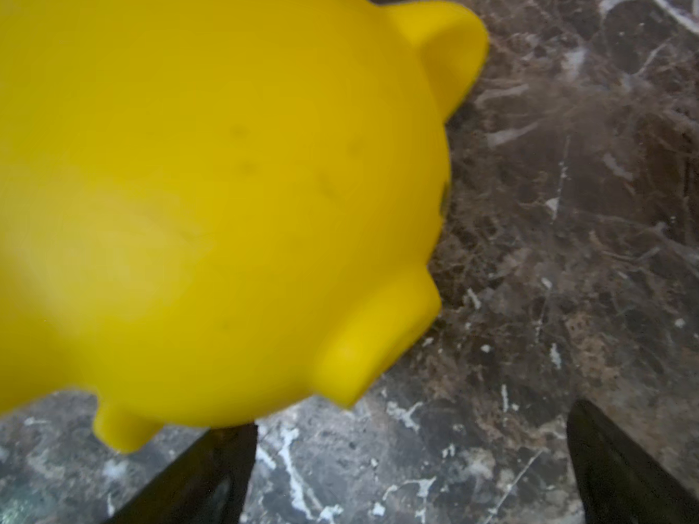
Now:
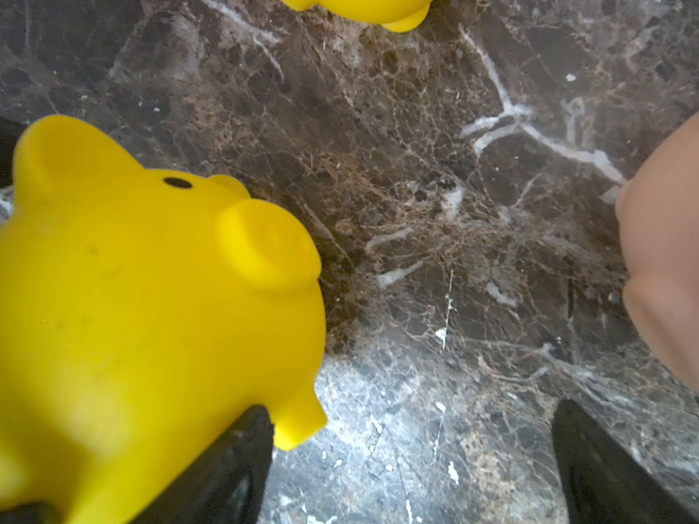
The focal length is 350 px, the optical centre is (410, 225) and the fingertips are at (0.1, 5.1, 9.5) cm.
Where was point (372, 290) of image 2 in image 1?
[480, 149]
